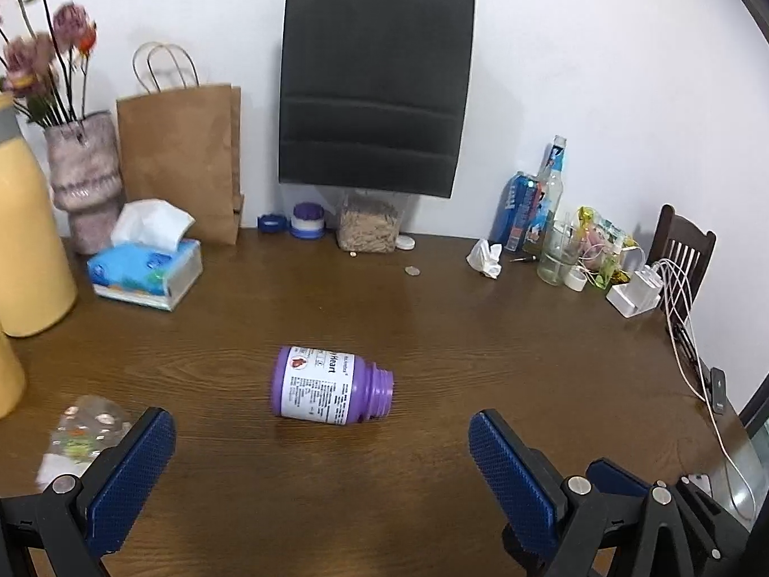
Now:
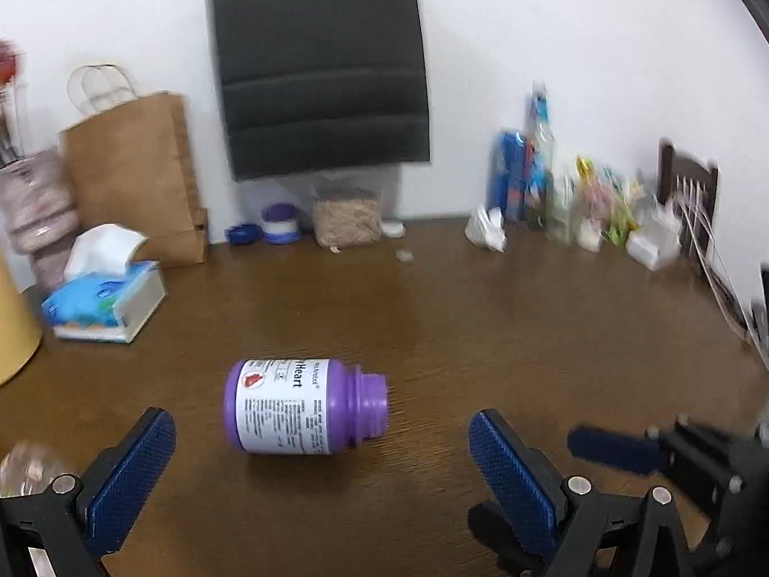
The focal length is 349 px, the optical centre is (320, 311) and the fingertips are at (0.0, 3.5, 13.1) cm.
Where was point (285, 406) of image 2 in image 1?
[321, 385]
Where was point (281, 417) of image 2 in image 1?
[317, 393]
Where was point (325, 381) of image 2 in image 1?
[352, 371]
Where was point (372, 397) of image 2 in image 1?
[382, 387]
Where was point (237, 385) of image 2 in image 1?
[286, 365]
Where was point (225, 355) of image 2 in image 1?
[254, 334]
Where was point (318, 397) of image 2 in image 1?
[346, 382]
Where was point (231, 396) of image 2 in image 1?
[280, 373]
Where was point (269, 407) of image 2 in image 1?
[309, 384]
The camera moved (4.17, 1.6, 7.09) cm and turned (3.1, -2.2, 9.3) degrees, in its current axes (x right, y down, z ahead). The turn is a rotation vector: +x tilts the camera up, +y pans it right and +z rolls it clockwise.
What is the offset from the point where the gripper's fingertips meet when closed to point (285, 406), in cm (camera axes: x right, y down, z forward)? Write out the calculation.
In image 1: (321, 385)
Lens distortion: small
Without the rotation = (321, 385) rotated by (-3.1, 2.2, -9.3) degrees = (348, 403)
Parallax in x = 348 - 285 = 63 px
Pixels from centre = 348 - 320 = 28 px
Depth = (focal length × move right - pixels from centre × move ahead) / parallax = (349 × 4.17 - 28 × 7.09) / 63 = (1455.33 - 198.52) / 63 = 1256.81 / 63 = 19.9 cm
Right of the camera ≈ -2.0 cm
Down from the camera ≈ 5.6 cm
Offset = (right, down, depth) - fingertips = (-2.0, 5.6, 19.9) - (0.0, 3.5, 13.1) = (-2.0, 2.1, 6.8) cm
Would closing now pinch that exact spot? no
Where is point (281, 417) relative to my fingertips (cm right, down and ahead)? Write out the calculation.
In image 1: (317, 393)
Lens distortion: small
Without the rotation = (317, 393) rotated by (-3.1, 2.2, -9.3) degrees = (345, 412)
Parallax in x = 345 - 281 = 64 px
Pixels from centre = 345 - 320 = 25 px
Depth = (focal length × move right - pixels from centre × move ahead) / parallax = (349 × 4.17 - 25 × 7.09) / 64 = (1455.33 - 177.25) / 64 = 1278.08 / 64 = 20.0 cm
Right of the camera ≈ -2.3 cm
Down from the camera ≈ 6.4 cm
Offset = (right, down, depth) - fingertips = (-2.3, 6.4, 20.0) - (0.0, 3.5, 13.1) = (-2.3, 2.9, 6.9) cm
Would closing now pinch that exact spot? no
